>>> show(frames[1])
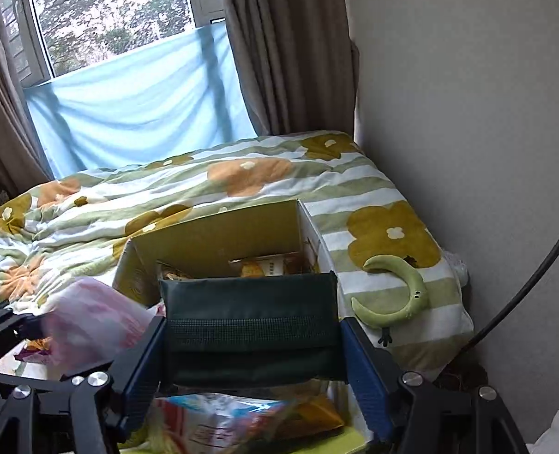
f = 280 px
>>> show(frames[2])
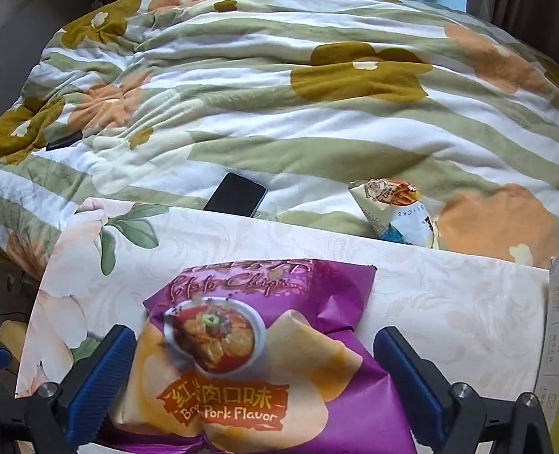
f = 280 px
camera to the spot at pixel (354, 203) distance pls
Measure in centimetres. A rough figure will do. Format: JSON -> {"value_cm": 38}
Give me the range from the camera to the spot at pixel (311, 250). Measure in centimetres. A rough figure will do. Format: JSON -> {"value_cm": 18}
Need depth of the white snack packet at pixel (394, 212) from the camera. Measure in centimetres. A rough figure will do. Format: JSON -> {"value_cm": 31}
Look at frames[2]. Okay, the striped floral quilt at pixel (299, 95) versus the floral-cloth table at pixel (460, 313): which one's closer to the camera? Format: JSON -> {"value": "floral-cloth table"}
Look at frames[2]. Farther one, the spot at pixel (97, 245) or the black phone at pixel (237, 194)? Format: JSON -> {"value": "black phone at pixel (237, 194)"}
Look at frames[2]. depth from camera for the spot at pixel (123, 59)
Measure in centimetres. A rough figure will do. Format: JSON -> {"value_cm": 68}
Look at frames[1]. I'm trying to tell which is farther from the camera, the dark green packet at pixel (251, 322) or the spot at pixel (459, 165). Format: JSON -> {"value": "spot at pixel (459, 165)"}
